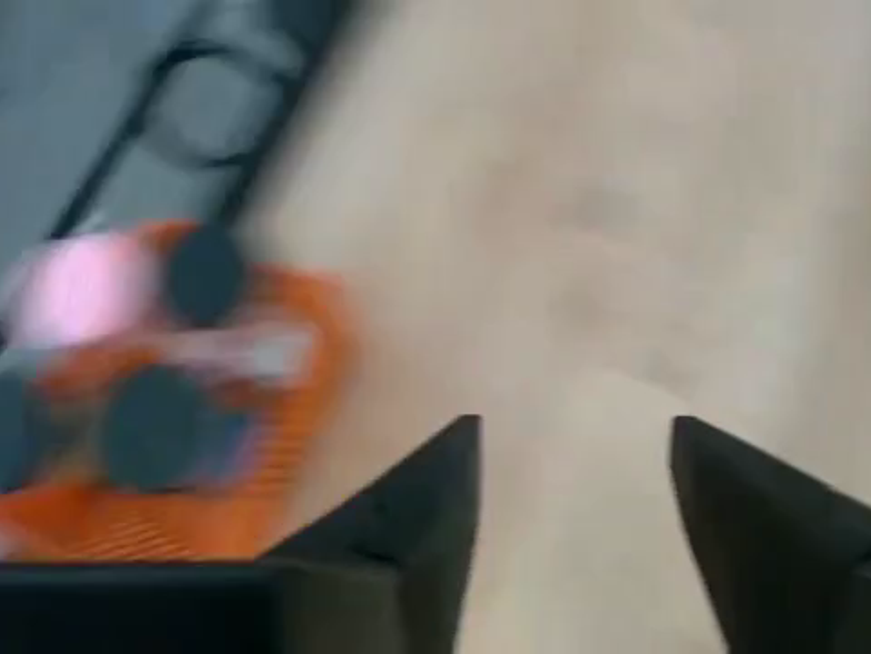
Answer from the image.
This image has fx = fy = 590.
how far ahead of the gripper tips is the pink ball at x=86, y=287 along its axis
11.1 cm

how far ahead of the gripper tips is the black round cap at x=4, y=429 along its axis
8.4 cm

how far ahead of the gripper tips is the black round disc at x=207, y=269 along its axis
10.7 cm

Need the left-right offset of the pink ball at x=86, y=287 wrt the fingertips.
left: 17.0 cm

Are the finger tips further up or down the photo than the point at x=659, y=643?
up

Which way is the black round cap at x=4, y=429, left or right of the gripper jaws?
left

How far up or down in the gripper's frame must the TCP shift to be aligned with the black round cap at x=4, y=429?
down: 4.6 cm

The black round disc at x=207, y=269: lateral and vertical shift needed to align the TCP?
left: 12.2 cm / up: 0.6 cm

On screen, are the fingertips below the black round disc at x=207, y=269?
yes

